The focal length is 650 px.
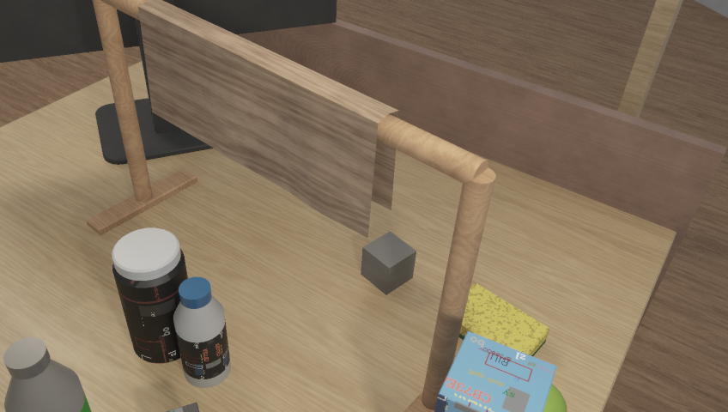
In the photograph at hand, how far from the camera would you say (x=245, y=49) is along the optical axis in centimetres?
59.2

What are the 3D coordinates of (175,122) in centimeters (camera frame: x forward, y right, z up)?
(70.9, -20.6, 9.1)

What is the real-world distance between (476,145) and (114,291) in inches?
22.77

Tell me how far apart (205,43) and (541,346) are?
1.612 ft

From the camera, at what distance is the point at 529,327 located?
0.739 meters

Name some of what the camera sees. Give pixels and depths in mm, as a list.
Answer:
- cube [388,263]: 775 mm
- bottle [202,334]: 628 mm
- jar [150,290]: 625 mm
- sponge [501,322]: 742 mm

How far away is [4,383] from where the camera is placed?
26.53 inches

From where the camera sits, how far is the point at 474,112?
1007 millimetres

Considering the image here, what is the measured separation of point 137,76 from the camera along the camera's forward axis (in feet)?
3.861

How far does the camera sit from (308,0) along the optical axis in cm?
101.3

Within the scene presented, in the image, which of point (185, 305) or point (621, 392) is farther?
point (621, 392)

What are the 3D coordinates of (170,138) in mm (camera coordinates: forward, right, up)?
(1014, -302, 105)

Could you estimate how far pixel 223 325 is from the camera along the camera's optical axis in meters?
0.650

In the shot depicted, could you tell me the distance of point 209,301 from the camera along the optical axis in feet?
2.064

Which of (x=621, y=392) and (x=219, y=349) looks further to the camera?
(x=621, y=392)

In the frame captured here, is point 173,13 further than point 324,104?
Yes

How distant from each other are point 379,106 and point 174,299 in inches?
11.54

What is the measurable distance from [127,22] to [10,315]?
0.433 m
